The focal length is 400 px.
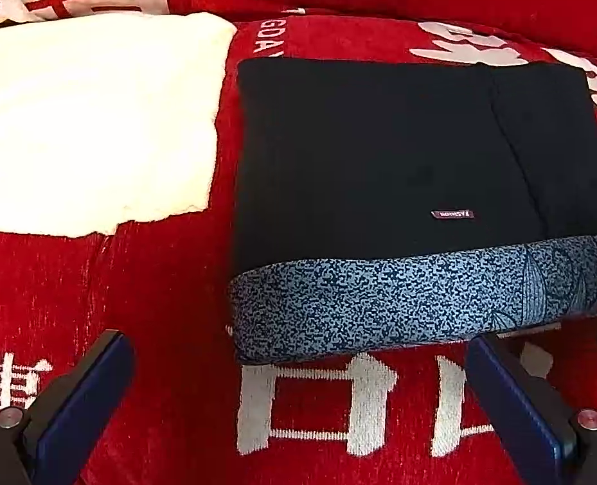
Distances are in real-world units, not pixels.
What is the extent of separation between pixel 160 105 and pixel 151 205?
0.120m

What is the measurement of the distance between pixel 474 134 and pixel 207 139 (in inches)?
7.65

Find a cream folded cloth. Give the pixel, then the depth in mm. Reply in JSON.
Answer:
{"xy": [38, 128], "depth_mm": 300}

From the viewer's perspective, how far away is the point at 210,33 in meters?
0.417

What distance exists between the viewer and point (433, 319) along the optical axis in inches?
6.39

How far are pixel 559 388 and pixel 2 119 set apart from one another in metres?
0.520

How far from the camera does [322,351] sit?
6.28 inches

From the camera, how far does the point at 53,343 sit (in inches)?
8.55

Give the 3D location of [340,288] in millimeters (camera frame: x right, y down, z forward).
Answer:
(18, 19, 163)

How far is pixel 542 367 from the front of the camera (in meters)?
0.208

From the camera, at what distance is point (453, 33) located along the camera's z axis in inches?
17.31

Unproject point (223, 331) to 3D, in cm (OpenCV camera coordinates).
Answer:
(-4.2, 5.1, 22.1)

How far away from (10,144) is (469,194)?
0.373m

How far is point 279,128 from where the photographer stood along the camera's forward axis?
22.0cm

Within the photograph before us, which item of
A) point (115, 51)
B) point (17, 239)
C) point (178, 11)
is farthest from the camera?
point (178, 11)

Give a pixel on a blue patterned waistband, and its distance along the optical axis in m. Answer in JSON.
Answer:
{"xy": [423, 295], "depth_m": 0.163}

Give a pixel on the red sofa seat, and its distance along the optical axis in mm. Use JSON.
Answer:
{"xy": [166, 295], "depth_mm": 231}

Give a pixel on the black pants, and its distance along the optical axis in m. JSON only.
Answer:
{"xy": [391, 160], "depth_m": 0.207}

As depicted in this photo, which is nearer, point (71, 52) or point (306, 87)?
point (306, 87)

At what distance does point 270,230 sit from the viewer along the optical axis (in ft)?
0.615

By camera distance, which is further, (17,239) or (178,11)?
(178,11)
